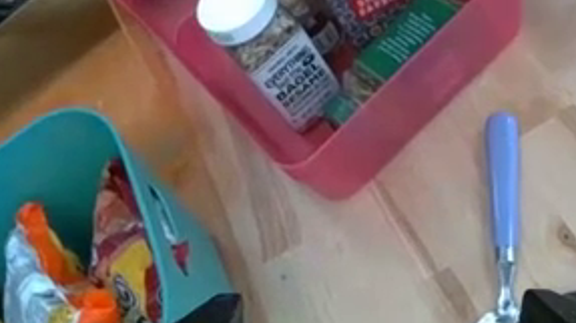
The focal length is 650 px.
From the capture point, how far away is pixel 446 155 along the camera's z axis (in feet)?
1.279

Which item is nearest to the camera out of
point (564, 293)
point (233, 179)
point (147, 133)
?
point (564, 293)

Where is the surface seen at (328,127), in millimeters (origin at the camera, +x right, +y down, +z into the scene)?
(27, -22, 429)

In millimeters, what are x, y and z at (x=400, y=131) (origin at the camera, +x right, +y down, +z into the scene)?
(67, -18, 389)

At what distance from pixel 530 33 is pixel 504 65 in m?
0.027

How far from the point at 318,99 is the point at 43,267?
18.8 cm

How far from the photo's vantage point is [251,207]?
0.435 m

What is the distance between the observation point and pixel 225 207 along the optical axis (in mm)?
445

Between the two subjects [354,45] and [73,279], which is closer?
[73,279]

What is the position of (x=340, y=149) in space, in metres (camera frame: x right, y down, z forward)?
(0.029, -0.006, 0.360)

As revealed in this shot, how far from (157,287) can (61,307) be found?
0.055m

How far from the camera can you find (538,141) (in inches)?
14.47

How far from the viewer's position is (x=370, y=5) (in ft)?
1.298

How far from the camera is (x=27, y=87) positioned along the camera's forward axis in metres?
0.578

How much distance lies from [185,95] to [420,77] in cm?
21.1

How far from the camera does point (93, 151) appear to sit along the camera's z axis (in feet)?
1.274

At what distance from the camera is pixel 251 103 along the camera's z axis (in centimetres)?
46.0

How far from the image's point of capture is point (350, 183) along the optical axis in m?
0.390

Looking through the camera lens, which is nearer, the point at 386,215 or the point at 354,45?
the point at 386,215

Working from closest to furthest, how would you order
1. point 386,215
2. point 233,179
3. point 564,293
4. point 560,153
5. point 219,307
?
point 219,307, point 564,293, point 560,153, point 386,215, point 233,179

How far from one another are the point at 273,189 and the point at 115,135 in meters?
0.123

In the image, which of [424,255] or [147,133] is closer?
[424,255]

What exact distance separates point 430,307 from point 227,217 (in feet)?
0.506
